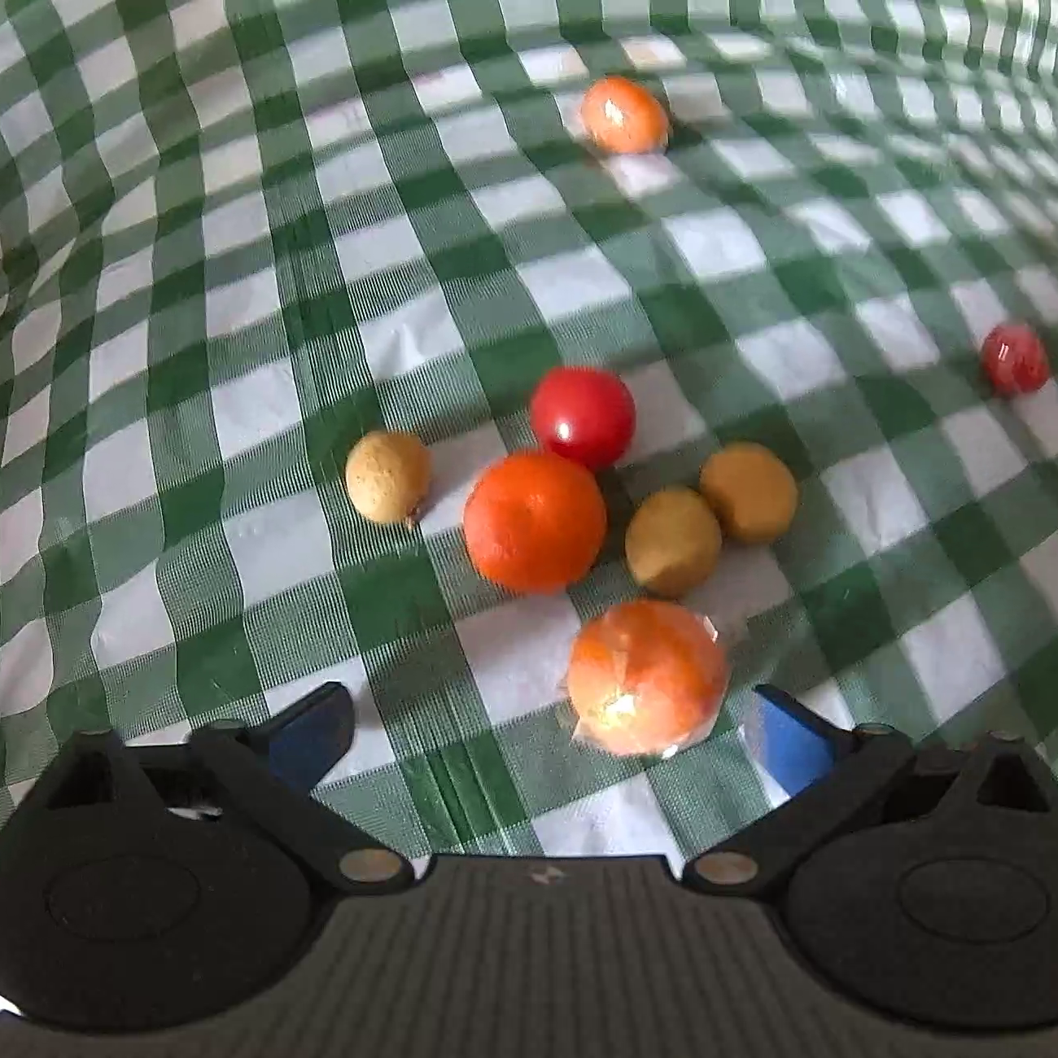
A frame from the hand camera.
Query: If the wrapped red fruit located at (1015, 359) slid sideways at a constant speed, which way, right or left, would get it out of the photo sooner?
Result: right
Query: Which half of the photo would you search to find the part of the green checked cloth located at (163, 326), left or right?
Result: left
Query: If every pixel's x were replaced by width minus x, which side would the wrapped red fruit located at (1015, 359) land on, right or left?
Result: left
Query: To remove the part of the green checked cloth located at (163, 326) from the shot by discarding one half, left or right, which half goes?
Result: left
